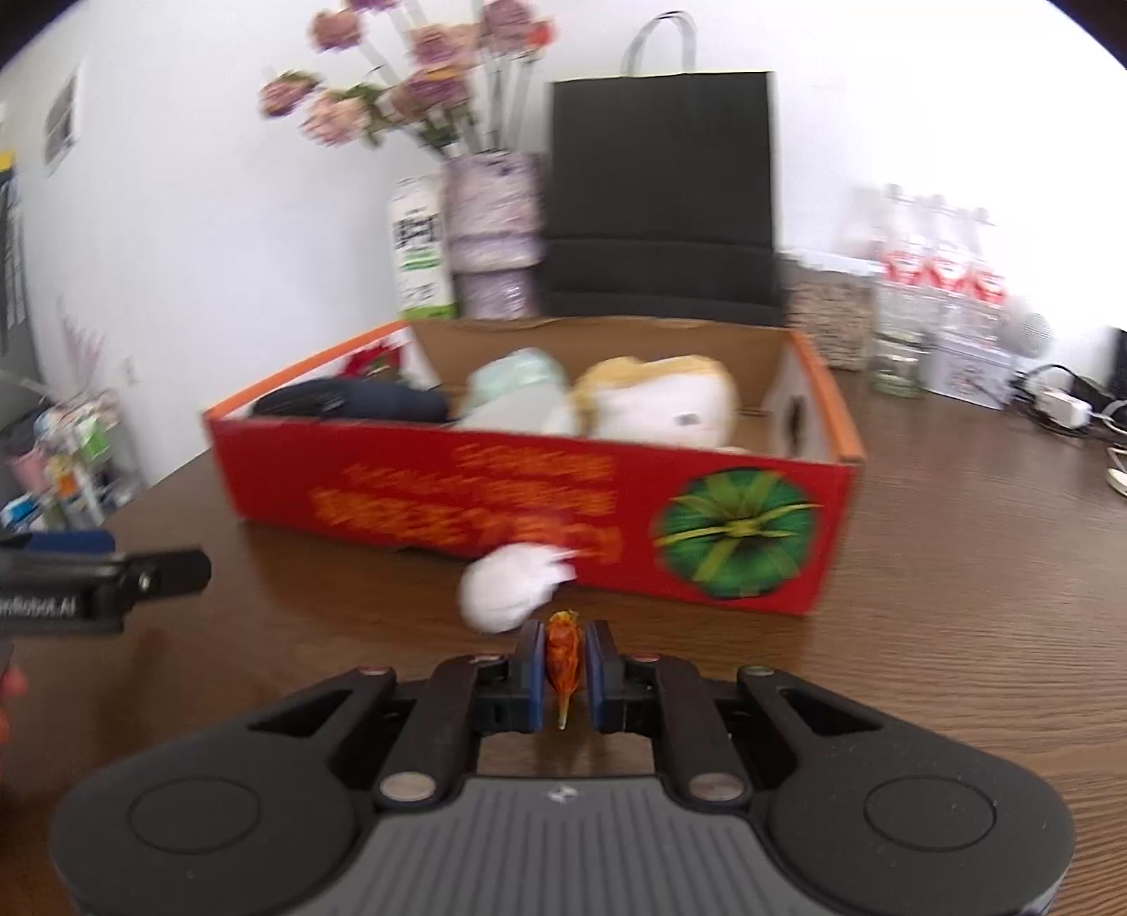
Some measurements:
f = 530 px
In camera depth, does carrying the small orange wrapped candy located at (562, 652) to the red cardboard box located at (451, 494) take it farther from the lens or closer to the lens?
farther

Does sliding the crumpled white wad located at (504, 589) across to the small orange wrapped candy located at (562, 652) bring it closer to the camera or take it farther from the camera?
closer

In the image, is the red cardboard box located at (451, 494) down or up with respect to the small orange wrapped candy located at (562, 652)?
up

